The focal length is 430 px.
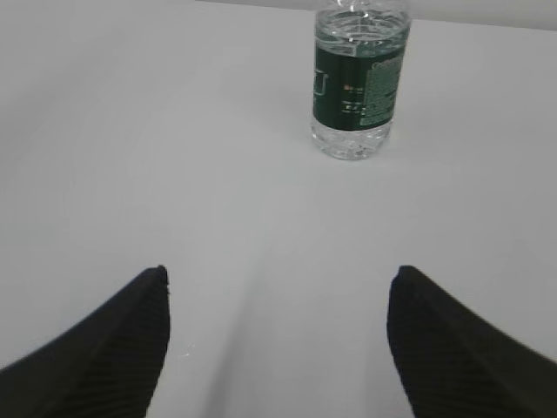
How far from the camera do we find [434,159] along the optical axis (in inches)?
12.31

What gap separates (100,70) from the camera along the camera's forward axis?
1.392ft

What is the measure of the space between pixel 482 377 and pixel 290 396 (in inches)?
5.21

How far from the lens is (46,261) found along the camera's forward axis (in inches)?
9.76

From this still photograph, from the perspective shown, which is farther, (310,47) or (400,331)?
(310,47)

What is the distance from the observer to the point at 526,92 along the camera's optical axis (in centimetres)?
37.5

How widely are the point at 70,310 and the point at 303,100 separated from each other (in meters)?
0.25

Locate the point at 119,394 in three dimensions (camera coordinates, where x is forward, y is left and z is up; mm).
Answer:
(84, 31, -39)

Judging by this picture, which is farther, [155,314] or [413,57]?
[413,57]

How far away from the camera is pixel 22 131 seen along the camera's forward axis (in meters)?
0.35

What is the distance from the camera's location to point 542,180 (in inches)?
11.49

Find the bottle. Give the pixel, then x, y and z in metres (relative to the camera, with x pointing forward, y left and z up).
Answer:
[356,82], at (0.270, -0.048, 0.070)

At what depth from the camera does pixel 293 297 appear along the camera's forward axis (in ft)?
0.75

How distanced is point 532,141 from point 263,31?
0.987 feet

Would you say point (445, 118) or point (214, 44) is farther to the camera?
point (214, 44)

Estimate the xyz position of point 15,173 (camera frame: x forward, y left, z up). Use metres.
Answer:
(0.309, 0.190, 0.014)

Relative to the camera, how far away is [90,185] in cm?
29.8

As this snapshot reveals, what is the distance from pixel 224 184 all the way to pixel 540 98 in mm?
279
